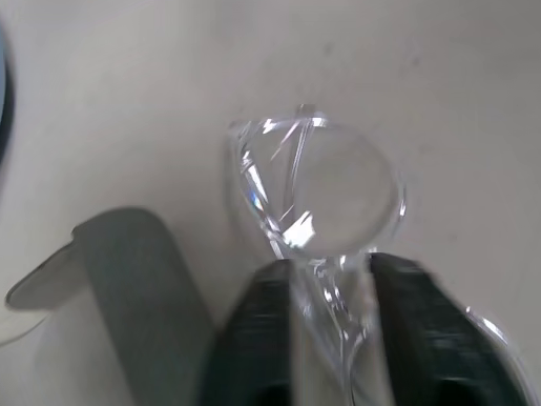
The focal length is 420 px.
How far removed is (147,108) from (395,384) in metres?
0.123

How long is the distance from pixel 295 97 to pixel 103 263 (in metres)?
0.077

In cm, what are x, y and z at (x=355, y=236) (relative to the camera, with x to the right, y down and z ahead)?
(2.3, 0.9, 11.3)

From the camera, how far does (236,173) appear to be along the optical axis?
5.21 inches

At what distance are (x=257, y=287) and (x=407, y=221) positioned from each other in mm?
49

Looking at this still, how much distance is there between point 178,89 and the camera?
0.151 m

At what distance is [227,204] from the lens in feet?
0.425

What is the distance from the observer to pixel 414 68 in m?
0.123

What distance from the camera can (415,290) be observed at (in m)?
0.078

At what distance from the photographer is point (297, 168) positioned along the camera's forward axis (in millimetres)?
127

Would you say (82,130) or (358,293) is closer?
(358,293)

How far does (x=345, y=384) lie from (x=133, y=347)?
0.054m

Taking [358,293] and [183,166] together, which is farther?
[183,166]

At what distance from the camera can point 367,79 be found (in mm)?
128

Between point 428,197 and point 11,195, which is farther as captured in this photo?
point 11,195

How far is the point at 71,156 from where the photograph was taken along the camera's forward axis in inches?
6.11

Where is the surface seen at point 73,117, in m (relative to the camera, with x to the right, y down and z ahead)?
(-0.075, -0.032, 0.162)

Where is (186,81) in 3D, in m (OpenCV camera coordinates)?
(-0.030, -0.043, 0.151)

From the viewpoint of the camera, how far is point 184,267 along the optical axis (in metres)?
0.119

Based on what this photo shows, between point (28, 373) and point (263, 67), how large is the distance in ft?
0.404
